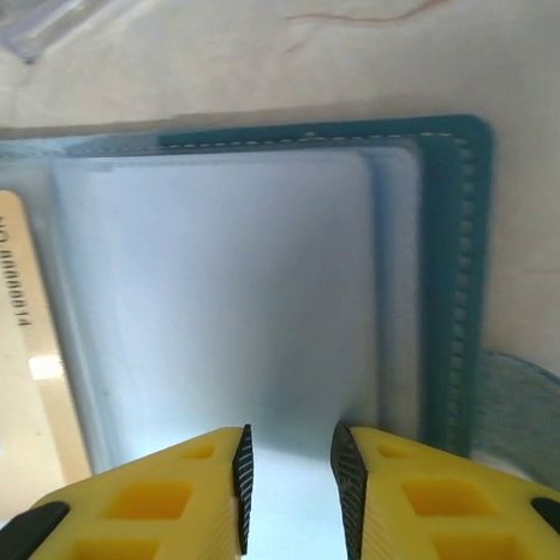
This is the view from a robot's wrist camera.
**If the hand keeps moving straight where it points, how far until the fingertips are level with the empty pocket located at (222, 308)?**
About 1.4 centimeters.

**Camera view: the empty pocket located at (222, 308) left or right of the gripper?**
Left.

